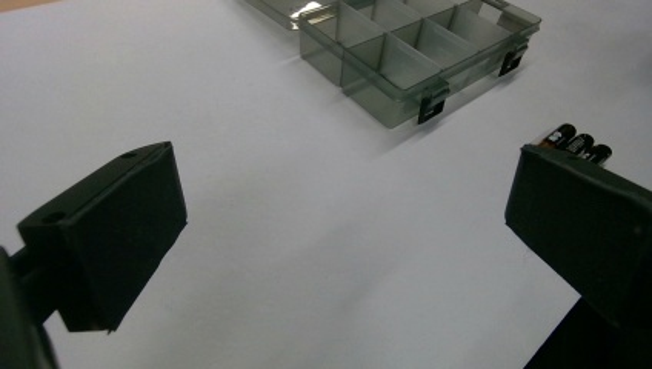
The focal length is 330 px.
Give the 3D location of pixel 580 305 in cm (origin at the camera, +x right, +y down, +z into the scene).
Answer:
(15.2, 7.2, 19.7)

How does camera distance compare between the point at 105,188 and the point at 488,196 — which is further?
the point at 488,196

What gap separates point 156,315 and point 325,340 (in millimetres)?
90

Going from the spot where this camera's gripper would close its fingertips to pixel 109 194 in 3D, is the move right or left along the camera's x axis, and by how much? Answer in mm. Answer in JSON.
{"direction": "left", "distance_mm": 46}

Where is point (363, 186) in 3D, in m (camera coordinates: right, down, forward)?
(0.027, 0.001, 0.237)

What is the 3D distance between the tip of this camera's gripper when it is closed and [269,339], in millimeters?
112

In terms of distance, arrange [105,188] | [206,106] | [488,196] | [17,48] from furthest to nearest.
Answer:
[17,48] → [206,106] → [488,196] → [105,188]

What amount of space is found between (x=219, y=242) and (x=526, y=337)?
18.5 cm

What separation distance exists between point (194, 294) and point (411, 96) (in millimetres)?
195

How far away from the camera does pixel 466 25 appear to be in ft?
1.061

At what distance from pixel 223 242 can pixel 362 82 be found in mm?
162

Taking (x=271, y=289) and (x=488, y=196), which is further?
(x=488, y=196)

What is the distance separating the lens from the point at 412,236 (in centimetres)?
21.7

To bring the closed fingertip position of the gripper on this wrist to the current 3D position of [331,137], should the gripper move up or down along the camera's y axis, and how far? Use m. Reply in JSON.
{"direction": "up", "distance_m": 0.032}

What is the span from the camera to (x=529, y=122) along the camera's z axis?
292mm

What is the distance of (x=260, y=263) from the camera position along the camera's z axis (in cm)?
19.7

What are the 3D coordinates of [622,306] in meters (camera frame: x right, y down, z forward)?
(0.055, 0.023, 0.062)

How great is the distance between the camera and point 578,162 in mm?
75

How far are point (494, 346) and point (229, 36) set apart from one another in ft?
1.119

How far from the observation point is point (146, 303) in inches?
7.01

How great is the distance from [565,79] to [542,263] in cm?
22.6

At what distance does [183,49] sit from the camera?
12.41 inches

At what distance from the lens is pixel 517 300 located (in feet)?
0.645

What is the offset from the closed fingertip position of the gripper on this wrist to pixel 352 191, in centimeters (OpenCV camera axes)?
(1.4, 0.9, 12.6)

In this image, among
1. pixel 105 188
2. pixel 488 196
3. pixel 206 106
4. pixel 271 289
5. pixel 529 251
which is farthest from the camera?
pixel 206 106

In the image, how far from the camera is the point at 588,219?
67mm

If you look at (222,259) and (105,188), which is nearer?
(105,188)
